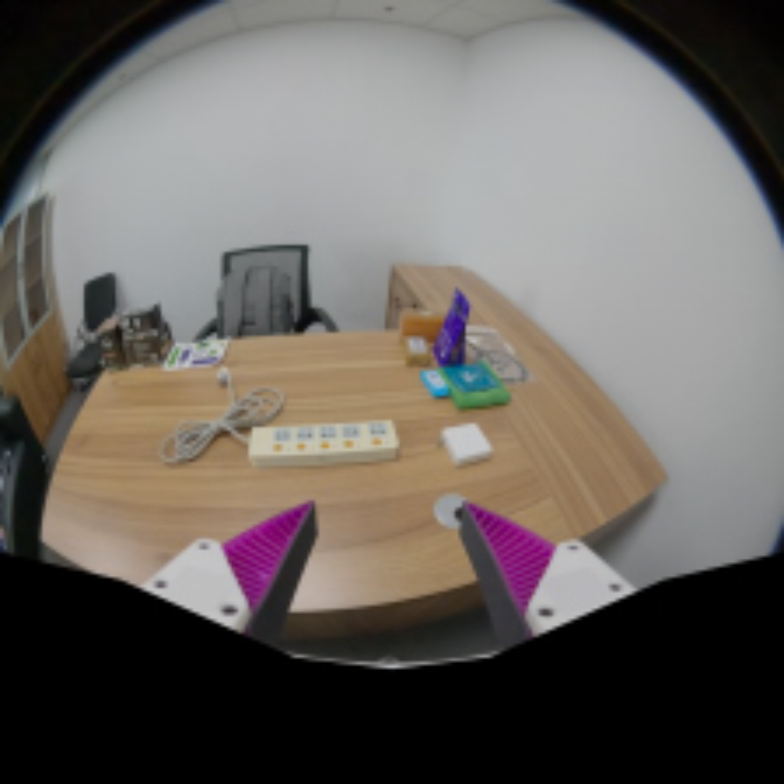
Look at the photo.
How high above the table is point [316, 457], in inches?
0.8 in.

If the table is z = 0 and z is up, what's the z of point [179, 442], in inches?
0.7 in.

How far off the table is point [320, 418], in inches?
0.0 in.

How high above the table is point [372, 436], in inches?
1.3 in.

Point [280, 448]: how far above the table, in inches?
1.2 in.

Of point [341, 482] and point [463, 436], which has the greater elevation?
Point [463, 436].

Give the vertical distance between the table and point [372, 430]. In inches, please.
1.3 in.

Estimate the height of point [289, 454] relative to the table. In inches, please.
1.2 in.

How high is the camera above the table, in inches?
17.3 in.

